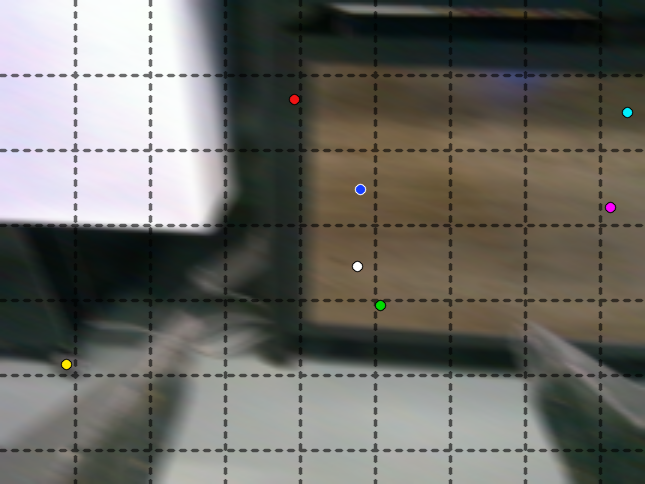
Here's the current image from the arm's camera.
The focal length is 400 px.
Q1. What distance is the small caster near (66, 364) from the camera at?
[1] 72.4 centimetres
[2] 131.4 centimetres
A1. 1

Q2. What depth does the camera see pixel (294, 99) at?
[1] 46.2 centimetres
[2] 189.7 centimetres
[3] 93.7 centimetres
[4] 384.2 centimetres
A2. 1

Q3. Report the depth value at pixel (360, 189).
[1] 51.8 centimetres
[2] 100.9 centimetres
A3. 1

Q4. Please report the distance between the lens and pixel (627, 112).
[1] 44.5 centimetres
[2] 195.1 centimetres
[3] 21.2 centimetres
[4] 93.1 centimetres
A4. 1

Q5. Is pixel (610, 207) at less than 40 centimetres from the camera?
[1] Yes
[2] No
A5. 2

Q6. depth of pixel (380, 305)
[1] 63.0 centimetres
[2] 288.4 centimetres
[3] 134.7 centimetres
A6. 1

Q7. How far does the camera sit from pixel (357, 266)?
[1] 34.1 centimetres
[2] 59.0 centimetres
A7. 2

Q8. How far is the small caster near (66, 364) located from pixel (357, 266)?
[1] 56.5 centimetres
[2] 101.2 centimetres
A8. 1

